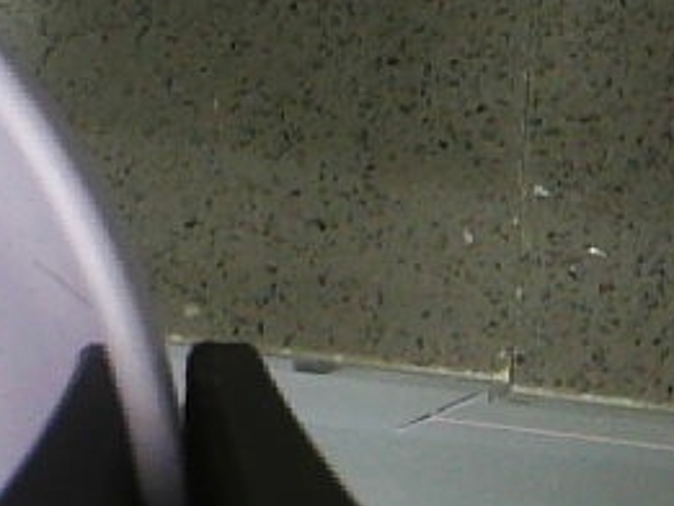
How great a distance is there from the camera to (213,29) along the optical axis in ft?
1.12

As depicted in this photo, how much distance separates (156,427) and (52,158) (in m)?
0.02

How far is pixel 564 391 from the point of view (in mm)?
329

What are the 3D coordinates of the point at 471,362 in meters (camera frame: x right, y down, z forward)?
(0.033, 0.027, 0.329)

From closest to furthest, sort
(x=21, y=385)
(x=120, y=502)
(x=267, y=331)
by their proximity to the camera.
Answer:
(x=120, y=502) < (x=21, y=385) < (x=267, y=331)

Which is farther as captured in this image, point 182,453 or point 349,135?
point 349,135

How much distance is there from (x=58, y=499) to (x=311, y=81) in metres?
0.26

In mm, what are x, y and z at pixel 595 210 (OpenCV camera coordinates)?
(65, -11, 336)

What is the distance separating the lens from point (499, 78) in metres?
0.34

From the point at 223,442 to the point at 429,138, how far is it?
24.7 cm

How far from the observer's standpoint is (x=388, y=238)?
334 millimetres

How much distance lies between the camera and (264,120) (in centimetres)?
33.9

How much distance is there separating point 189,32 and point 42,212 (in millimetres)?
211

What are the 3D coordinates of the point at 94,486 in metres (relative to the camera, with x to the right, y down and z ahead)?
(-0.017, 0.016, 0.090)

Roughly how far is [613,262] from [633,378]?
1.12 inches

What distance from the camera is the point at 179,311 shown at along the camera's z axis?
0.33m

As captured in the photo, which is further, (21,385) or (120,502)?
(21,385)

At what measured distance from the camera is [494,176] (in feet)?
1.11

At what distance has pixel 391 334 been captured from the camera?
1.083 ft

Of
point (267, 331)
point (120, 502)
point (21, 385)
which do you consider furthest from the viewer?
point (267, 331)

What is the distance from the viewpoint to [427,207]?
33.5cm

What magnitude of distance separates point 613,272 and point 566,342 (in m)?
0.02
